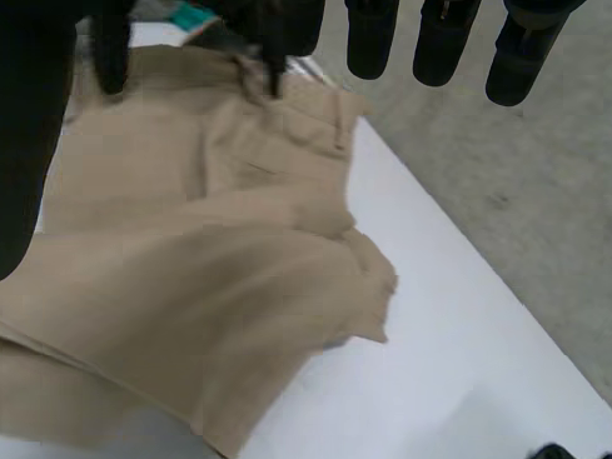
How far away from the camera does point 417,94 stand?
751 mm

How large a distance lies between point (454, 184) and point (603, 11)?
0.876ft

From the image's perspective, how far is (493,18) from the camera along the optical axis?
0.67 metres

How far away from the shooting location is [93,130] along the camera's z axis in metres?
0.37

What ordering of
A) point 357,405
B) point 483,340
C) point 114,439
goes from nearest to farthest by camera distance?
point 114,439 < point 357,405 < point 483,340

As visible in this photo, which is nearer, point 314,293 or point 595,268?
point 314,293

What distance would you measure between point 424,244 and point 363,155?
146mm

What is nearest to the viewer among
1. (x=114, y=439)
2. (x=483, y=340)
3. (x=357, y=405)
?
(x=114, y=439)

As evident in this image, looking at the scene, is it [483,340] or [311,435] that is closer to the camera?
[311,435]

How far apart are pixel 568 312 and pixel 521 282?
71 millimetres

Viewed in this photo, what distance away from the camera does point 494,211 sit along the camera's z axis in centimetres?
71.6

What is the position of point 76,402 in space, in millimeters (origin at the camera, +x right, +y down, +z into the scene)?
(-120, 91, 247)

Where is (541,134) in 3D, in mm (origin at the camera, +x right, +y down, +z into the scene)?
(306, -123, 663)

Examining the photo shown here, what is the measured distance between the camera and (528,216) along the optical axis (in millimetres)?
690

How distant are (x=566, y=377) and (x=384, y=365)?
34.5 centimetres

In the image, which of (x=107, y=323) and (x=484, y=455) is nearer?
(x=107, y=323)

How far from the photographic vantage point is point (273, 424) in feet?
1.02

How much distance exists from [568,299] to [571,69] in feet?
0.97

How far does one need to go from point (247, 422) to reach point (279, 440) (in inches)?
1.11

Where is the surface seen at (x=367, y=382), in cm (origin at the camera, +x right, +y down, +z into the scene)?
(4.7, 11.8, 37.8)

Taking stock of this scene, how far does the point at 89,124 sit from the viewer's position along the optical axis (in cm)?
36.9

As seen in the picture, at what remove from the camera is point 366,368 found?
1.272 feet

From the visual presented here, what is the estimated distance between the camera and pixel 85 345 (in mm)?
253
